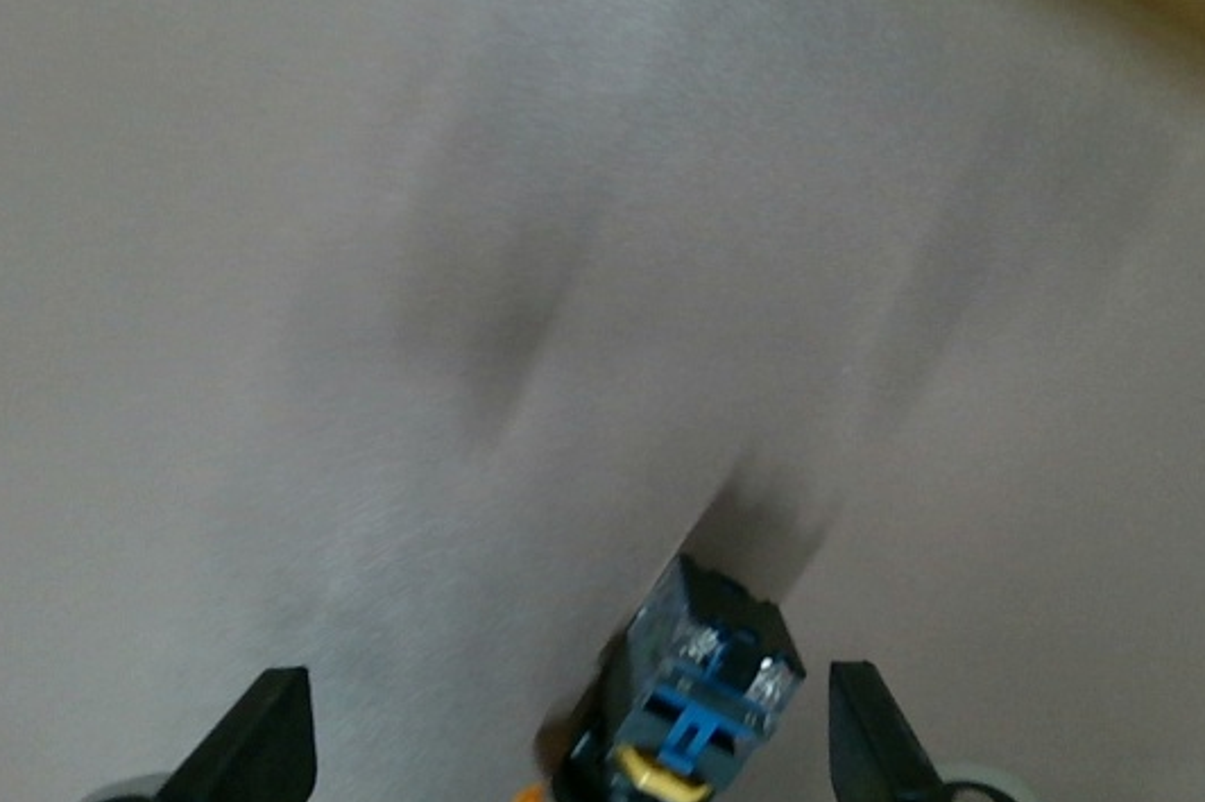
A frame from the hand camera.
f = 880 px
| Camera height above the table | 8.1 inches |
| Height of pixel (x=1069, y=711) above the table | 0.0 inches |
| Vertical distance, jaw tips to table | 2.3 inches |
